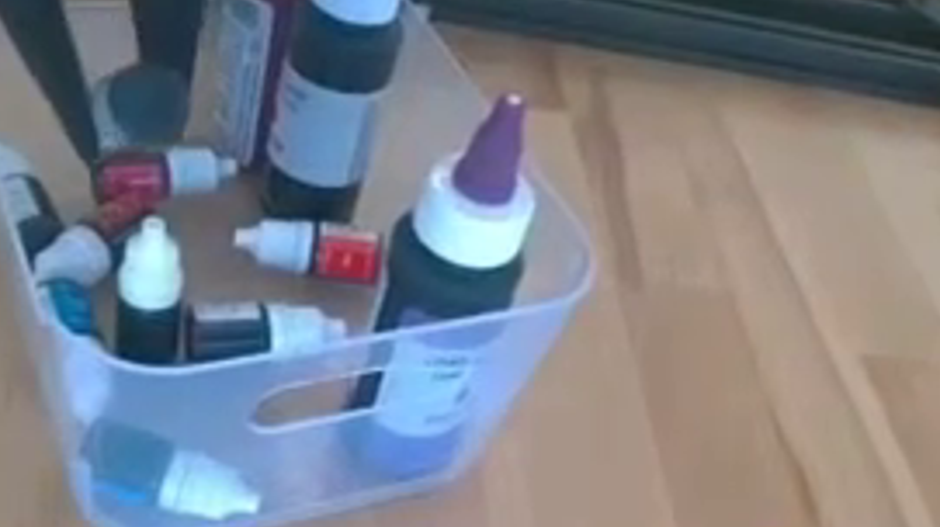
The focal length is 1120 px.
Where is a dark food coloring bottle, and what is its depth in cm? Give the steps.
Position in the image: (341, 57)
Edge pixels: (296, 35), (393, 62)
Span in pixels = √((393 − 296)² + (62 − 35)²) = 101 px
Actual span ≈ 3.0 cm
Depth = focal length × actual span ÷ span in pixels = 1120 × 3.0 ÷ 101 = 33.3 cm
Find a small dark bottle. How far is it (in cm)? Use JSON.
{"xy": [150, 282], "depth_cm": 31.4}
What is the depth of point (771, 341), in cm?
41.7
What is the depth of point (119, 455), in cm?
27.3
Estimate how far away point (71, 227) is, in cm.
35.3
